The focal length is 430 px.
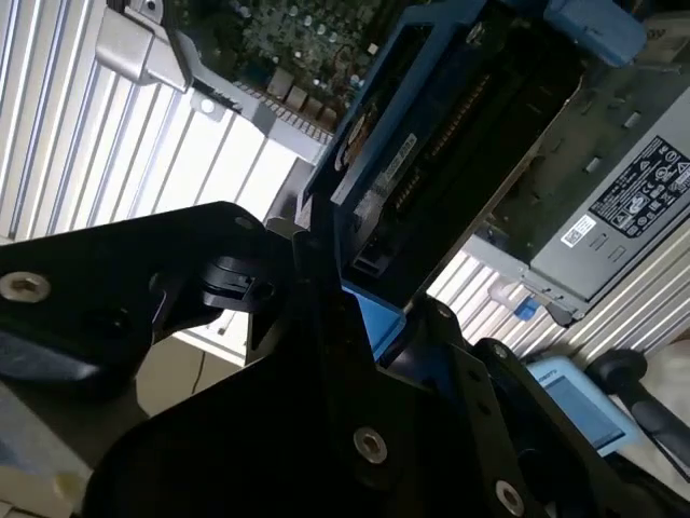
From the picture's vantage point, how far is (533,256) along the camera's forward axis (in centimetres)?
33.5

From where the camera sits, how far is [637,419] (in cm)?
55.0

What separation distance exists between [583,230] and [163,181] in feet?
1.398

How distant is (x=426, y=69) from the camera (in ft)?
0.431

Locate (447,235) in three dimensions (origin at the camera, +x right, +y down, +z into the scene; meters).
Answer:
(0.030, -0.007, 0.124)

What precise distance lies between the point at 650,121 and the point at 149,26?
336 mm

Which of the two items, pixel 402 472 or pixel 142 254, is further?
pixel 142 254

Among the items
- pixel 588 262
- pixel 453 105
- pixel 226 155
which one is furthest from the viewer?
pixel 226 155

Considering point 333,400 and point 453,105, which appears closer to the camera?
point 333,400

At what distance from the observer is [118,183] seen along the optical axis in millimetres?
487

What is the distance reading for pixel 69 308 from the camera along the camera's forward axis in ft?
0.216

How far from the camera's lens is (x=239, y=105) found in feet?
0.972

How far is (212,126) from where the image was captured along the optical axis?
45.3 cm

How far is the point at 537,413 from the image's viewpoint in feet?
0.323

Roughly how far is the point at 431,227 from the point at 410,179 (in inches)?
0.59

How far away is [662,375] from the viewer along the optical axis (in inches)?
26.39

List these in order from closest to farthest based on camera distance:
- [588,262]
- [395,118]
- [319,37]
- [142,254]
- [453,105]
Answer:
[142,254] < [453,105] < [395,118] < [588,262] < [319,37]

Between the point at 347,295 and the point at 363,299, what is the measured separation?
0.089 ft

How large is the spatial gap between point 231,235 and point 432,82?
0.249 feet

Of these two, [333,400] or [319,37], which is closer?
[333,400]

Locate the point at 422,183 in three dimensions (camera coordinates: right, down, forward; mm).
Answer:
(22, -21, 122)

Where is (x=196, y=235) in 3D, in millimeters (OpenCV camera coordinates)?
(-33, -5, 96)

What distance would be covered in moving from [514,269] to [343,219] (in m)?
0.234
